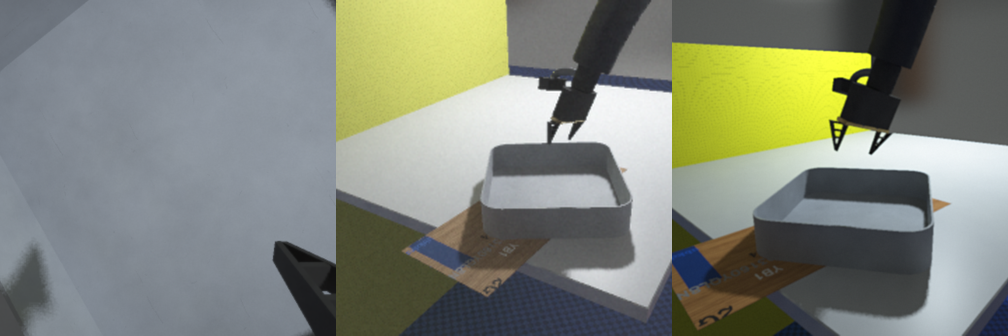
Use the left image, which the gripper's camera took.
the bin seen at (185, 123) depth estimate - 22.8 cm
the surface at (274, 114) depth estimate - 21.9 cm
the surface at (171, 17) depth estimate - 22.3 cm
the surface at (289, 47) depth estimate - 21.4 cm
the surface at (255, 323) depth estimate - 23.2 cm
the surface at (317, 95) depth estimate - 21.5 cm
